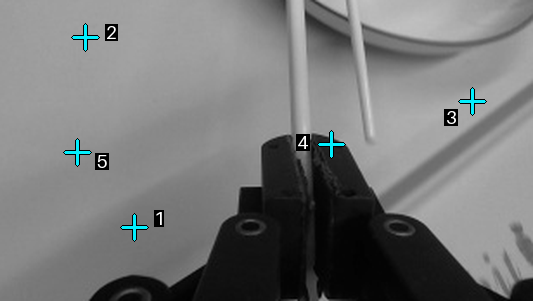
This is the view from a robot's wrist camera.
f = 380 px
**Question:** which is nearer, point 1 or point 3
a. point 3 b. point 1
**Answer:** b

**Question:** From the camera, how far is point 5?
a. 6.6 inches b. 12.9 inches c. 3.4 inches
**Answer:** a

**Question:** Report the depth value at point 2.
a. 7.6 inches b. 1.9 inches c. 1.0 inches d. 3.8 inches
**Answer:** a

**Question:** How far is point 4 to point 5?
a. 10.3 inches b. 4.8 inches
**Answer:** b

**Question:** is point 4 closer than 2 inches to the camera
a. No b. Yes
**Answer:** a

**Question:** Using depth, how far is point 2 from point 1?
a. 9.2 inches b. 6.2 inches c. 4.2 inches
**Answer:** c

